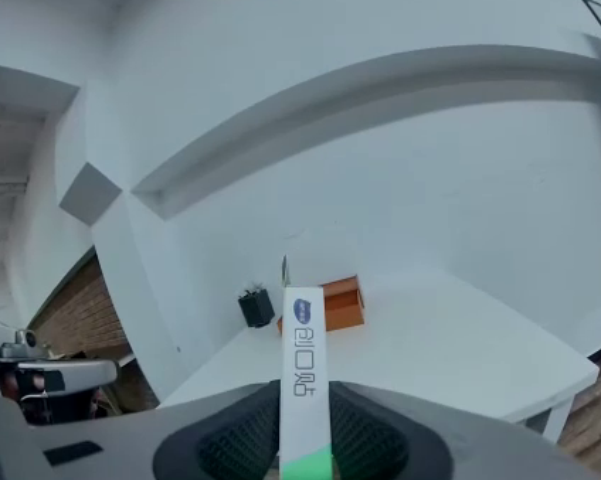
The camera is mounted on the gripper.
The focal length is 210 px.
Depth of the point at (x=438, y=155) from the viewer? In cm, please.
Around 78.7 cm

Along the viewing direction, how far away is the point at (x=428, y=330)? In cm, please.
Around 43.5 cm

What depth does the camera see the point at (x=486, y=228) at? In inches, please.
Around 29.5 in

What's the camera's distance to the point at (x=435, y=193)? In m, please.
Around 0.799 m

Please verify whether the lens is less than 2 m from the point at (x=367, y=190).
Yes

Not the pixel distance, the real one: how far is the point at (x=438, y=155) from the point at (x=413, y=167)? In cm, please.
Around 12.8 cm

